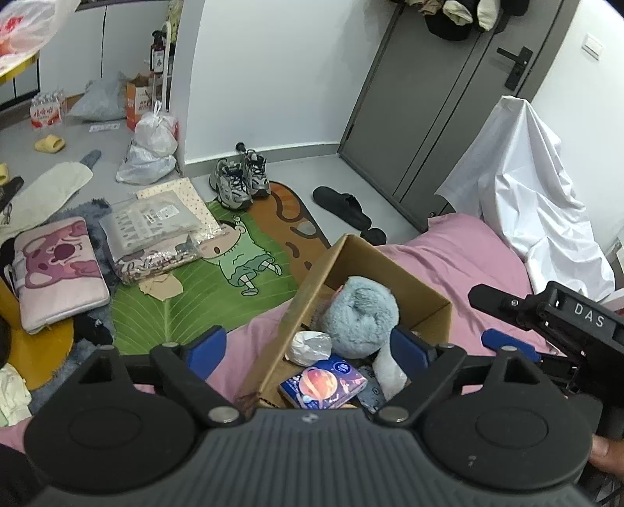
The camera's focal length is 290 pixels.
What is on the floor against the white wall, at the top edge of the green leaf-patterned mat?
A pair of sneakers
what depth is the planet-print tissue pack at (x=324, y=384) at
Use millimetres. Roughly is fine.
255 mm
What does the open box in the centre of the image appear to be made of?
Cardboard
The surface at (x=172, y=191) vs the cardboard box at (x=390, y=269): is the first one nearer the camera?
Nope
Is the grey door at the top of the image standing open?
No, it is closed
